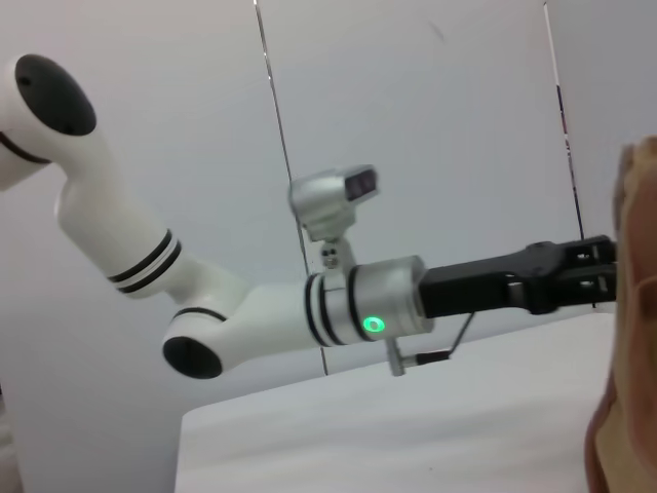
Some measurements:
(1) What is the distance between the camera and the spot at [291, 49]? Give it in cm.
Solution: ~82.8 cm
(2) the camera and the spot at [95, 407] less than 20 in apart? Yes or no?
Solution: no
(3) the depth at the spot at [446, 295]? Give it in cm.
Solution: ~47.5 cm
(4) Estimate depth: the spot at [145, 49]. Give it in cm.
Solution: ~79.5 cm
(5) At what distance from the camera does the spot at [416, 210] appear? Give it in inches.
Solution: ~34.3 in
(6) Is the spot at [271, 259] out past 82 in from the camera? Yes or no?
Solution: no
